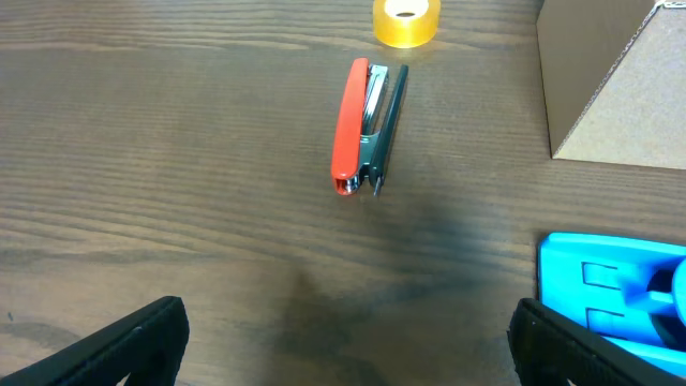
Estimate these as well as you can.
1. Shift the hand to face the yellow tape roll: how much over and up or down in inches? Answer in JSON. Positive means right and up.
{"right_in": 1.8, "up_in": 2.9}
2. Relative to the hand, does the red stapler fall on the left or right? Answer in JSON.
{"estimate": "right"}
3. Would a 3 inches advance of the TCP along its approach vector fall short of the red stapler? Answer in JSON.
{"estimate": true}
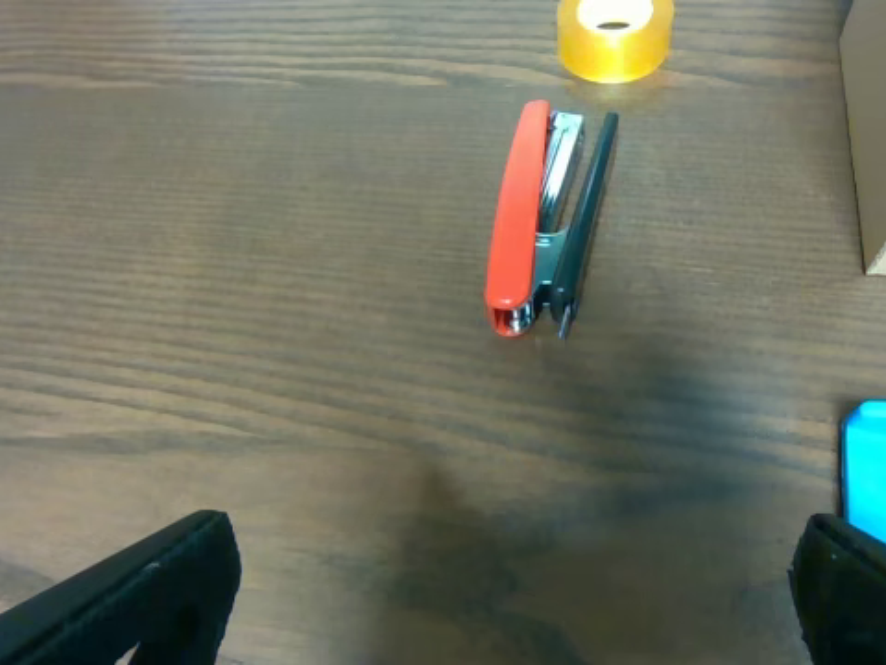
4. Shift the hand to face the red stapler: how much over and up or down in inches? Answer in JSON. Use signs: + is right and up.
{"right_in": 0.3, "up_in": 0.7}
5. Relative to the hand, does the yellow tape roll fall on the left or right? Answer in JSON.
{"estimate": "right"}
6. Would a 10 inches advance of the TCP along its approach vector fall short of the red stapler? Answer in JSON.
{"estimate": false}
